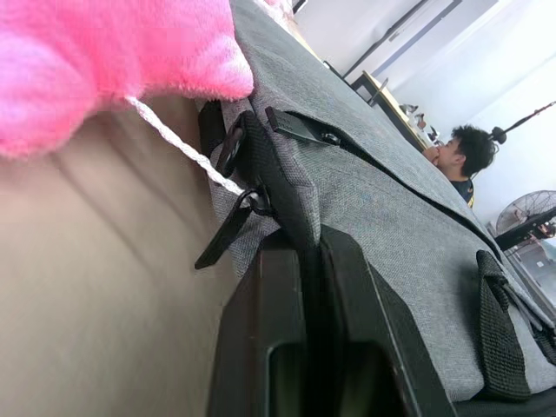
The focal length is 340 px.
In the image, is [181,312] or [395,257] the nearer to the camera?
[181,312]

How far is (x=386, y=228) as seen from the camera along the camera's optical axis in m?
0.134

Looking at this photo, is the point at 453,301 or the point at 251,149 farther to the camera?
the point at 453,301

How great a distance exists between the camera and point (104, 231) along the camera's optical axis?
0.100m

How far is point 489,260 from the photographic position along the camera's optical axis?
197 mm

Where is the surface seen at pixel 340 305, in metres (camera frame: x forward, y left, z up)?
(0.063, -0.012, -0.018)

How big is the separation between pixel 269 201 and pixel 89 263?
2.06 inches

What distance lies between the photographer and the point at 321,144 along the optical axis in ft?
0.418

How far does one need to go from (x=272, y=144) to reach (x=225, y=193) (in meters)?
0.020

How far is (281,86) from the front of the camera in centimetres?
14.0

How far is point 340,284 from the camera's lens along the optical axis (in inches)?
2.62

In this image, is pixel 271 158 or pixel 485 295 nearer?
pixel 271 158

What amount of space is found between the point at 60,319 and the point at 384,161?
0.135m

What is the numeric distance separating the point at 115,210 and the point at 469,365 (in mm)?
137

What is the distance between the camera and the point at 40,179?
9.1 cm

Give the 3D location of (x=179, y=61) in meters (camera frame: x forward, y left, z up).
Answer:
(0.103, 0.029, 0.044)

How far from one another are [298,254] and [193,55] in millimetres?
72

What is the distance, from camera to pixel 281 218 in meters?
0.085

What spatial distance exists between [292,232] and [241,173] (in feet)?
0.099

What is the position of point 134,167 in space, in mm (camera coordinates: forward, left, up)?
(117, 49, 14)

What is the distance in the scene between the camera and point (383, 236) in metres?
0.131
